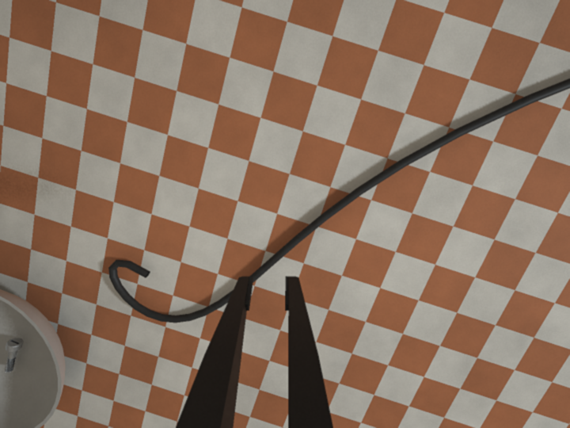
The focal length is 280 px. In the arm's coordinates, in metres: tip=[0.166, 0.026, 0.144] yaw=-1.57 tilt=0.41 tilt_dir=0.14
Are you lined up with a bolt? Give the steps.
Bolt: pixel (12, 355)
Spot straight below the gripper: (283, 229)
Error right in the image ≈ -0.254 m
Error up in the image ≈ -0.121 m
Image right, in the arm's axes = (cos(yaw), sin(yaw)) = (cos(-1.57), sin(-1.57)) = (0.001, -1.000)
Image up, in the arm's axes = (-sin(yaw), cos(yaw)) = (1.000, 0.001)
Move = error right · image right + error up · image up = -0.254 · (0.001, -1.000) + (-0.121) · (1.000, 0.001) = (-0.121, 0.254) m
Goal = tip + move = (0.166, 0.026) + (-0.121, 0.254) = (0.045, 0.280) m
Length of the move = √((-0.121)² + 0.254²) = 0.281 m
Lined up (within 0.02 m)? 0.281 ≥ 0.02, so no
